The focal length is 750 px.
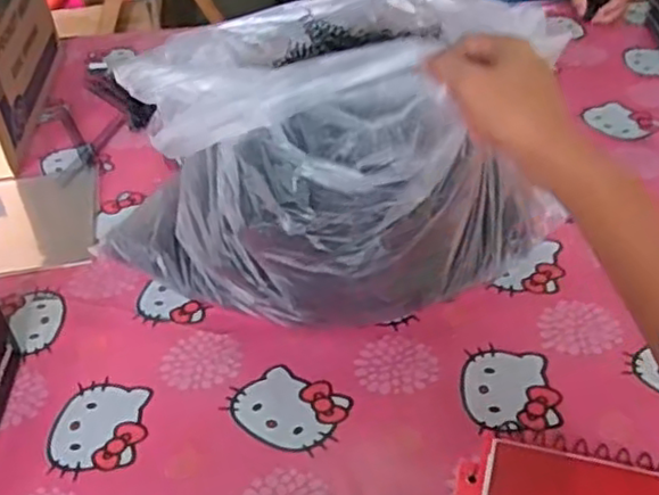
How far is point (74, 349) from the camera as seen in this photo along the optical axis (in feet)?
2.125

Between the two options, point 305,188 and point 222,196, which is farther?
point 222,196

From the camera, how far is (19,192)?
87.4cm

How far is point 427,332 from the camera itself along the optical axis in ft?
2.105

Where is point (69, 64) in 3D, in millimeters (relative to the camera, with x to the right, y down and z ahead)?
(-377, -266, 1082)

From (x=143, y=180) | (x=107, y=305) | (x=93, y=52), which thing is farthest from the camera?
(x=93, y=52)

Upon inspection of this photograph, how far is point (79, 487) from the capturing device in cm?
54.4

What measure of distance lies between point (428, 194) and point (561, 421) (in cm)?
20.0

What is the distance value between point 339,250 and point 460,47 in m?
0.164

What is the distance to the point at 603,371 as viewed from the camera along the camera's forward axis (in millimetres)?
599

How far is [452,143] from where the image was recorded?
0.597 m

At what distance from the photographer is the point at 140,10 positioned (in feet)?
7.558

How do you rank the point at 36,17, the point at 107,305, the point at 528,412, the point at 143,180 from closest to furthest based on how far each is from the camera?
the point at 528,412 → the point at 107,305 → the point at 143,180 → the point at 36,17

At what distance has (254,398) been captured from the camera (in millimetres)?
594

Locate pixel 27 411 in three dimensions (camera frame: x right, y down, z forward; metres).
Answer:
(-0.240, 0.131, 0.595)

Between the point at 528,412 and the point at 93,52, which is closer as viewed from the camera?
the point at 528,412

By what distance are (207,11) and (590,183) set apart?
6.304 feet

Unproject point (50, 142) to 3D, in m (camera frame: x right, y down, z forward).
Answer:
(-0.341, -0.128, 0.913)

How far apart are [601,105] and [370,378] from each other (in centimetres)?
52.5

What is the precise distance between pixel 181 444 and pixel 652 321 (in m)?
0.350

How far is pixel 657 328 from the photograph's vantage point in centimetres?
38.7

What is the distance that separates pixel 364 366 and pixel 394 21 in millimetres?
332

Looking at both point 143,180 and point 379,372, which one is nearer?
point 379,372
